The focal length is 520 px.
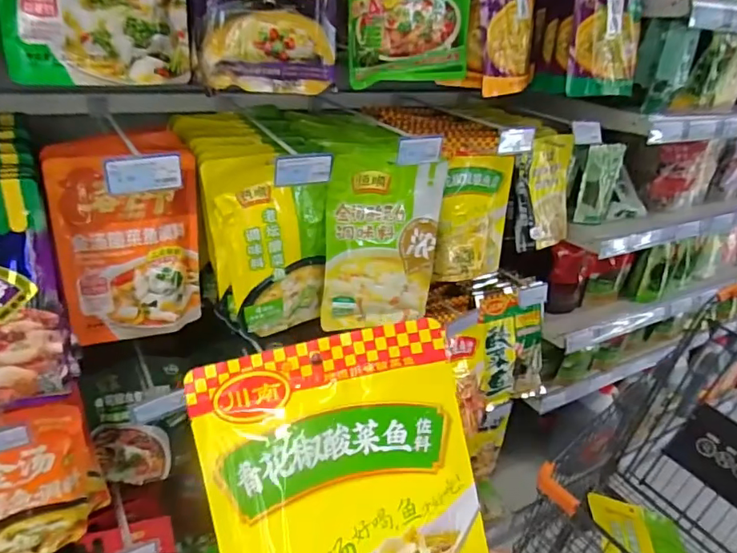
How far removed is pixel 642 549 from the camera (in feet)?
3.70

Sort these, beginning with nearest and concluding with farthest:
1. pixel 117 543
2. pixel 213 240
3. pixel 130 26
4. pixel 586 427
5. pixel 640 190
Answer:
pixel 130 26
pixel 213 240
pixel 117 543
pixel 640 190
pixel 586 427

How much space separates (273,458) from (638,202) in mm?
1201

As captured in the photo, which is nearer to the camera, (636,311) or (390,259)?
(390,259)

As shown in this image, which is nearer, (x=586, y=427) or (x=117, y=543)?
(x=117, y=543)

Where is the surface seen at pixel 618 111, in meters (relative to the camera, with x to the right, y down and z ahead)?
(0.479, -0.315, 0.996)

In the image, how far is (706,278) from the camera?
1.61 meters

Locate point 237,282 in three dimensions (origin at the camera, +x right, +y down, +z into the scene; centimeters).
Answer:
(-20.1, 0.9, 79.9)

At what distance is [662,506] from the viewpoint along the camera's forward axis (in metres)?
1.29

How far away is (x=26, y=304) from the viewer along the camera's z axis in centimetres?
60.2

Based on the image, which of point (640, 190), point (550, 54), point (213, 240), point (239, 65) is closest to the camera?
point (239, 65)

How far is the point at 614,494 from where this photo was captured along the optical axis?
4.422 ft

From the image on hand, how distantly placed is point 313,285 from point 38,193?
0.42 metres

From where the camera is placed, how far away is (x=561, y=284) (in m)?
1.29

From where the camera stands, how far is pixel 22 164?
64.1 centimetres

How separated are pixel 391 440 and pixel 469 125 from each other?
0.80 meters

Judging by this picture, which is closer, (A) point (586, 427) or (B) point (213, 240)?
(B) point (213, 240)

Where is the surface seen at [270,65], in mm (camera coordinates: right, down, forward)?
(-122, -263, 648)

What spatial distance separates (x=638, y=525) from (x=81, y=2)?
4.530 ft

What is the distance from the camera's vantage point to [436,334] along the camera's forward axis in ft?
1.22

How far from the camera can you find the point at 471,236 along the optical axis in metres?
1.02

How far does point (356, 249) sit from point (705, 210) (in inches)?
37.65

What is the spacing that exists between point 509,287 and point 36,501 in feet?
3.21
